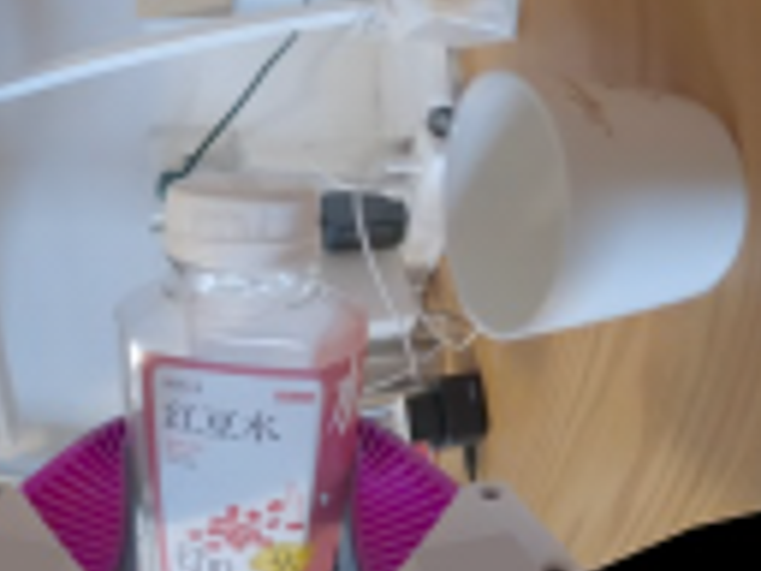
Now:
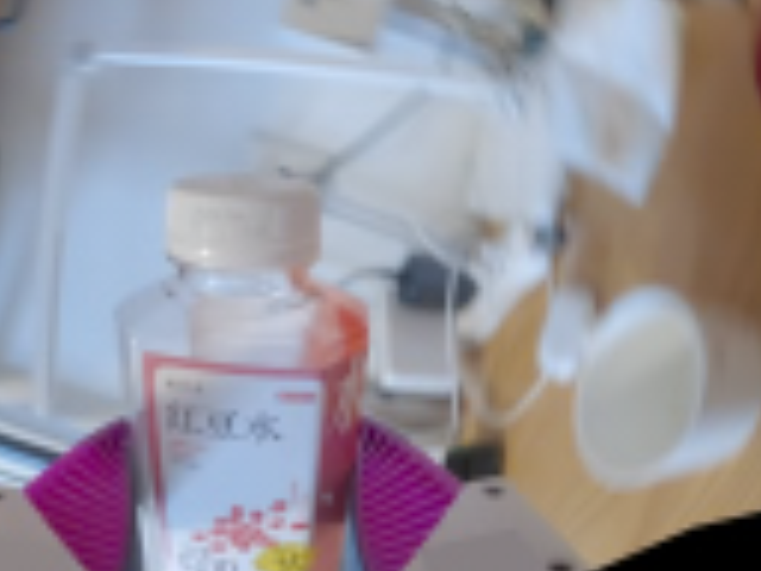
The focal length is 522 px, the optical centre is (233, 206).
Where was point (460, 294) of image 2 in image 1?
[386, 223]
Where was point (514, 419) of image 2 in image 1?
[471, 340]
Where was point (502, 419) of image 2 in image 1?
[465, 344]
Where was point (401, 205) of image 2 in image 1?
[317, 158]
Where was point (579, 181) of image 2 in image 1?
[465, 59]
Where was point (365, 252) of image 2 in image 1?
hidden
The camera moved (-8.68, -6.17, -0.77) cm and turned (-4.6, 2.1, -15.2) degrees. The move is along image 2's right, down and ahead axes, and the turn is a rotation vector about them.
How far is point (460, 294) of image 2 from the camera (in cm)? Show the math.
In image 1: (386, 223)
Lens distortion: too large to triangulate
Depth by eye ≈ 39.5 cm
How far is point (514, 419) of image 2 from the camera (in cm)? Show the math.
In image 1: (471, 340)
Lens distortion: too large to triangulate
Depth by eye ≈ 33.0 cm
